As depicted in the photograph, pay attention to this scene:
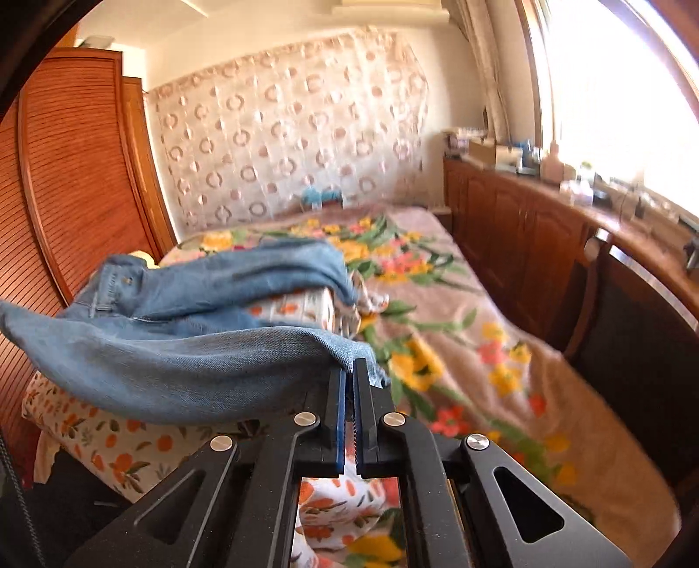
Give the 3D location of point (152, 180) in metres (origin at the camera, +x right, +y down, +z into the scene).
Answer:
(-1.671, -1.019, 1.771)

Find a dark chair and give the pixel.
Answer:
(633,340)

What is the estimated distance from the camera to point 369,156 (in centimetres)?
187.7

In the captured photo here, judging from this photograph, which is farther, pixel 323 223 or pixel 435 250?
pixel 323 223

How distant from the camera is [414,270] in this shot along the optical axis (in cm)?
90.0

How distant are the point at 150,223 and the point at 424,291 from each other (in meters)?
1.479

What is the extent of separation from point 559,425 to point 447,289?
50.7 cm

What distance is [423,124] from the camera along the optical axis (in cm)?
172.0

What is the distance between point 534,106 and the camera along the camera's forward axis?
108.7 cm

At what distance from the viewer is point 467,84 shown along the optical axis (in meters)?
1.509

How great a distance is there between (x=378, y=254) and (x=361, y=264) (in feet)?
0.304

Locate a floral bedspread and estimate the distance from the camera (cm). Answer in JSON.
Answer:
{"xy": [459, 349], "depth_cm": 56.2}

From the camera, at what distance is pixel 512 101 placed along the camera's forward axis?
124.6 cm

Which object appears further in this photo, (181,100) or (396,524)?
(181,100)

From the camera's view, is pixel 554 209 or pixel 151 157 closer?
pixel 554 209

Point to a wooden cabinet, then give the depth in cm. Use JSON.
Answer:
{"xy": [524, 244], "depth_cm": 115.2}

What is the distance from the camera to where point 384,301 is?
741 mm

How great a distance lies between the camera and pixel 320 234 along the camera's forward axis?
4.243ft

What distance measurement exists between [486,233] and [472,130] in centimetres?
77.5

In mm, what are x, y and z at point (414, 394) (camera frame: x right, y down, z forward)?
(124, 175, 489)
